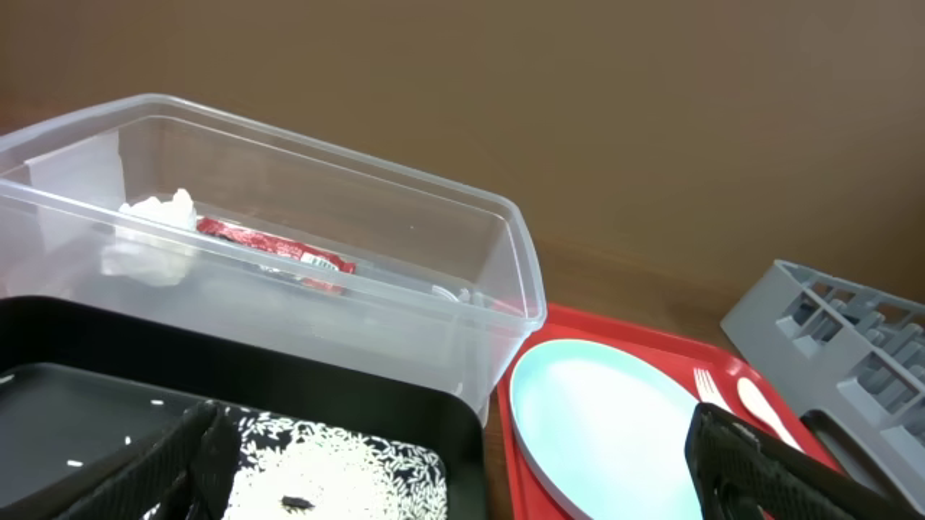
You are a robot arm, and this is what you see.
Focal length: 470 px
Input: How far forward is the white tissue at column 142, row 257, measured from the fingertips along where the gripper points? Roughly is fine. Write numbers in words.
Output: fourteen centimetres
Input: Estimate the straight-line distance from the gripper tips to the red wrapper at column 268, row 239. Roughly is fine. Write numbers in words.
Output: thirty-six centimetres
Input: The fork at column 708, row 390: nearer than 33 centimetres to the end effector's fingertips? (yes/no)
Output: no
Input: how far forward must the claw go to be level with the plate at column 601, row 412
Roughly is fine. Write numbers in words.
Output: twenty-one centimetres
Input: Does aligning the hand with the white tissue at column 142, row 257 involve moving right? (yes/no)
Output: no
